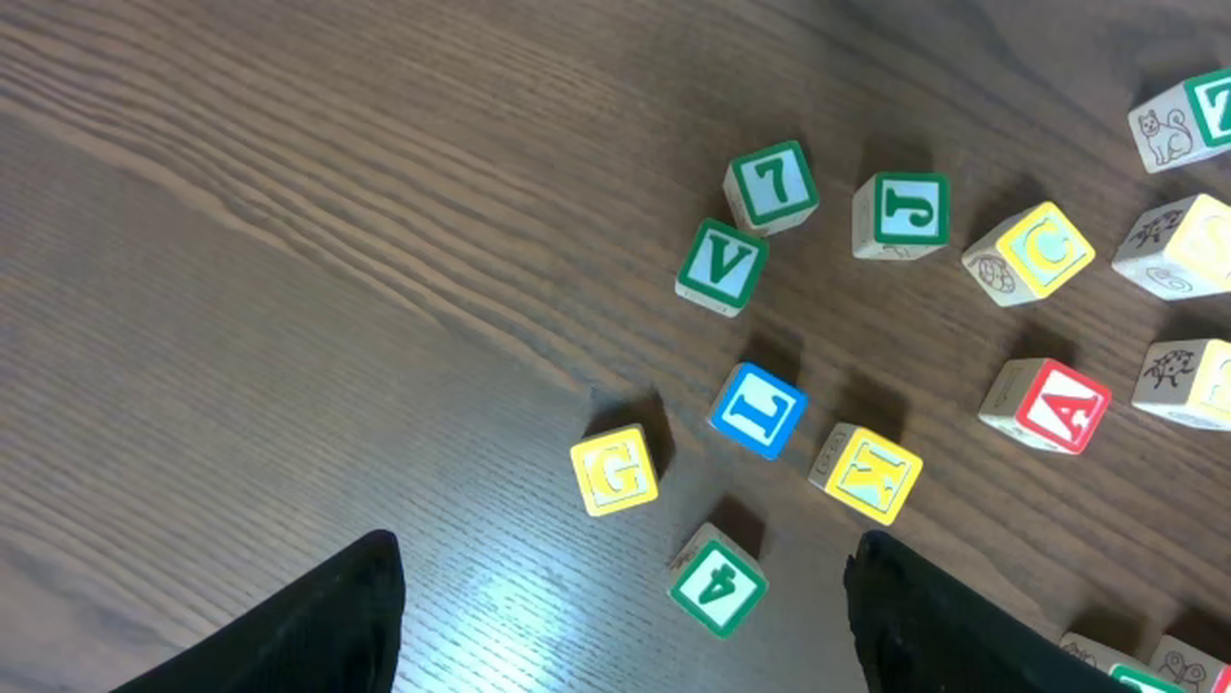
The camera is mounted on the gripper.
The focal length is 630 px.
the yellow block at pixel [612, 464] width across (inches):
1
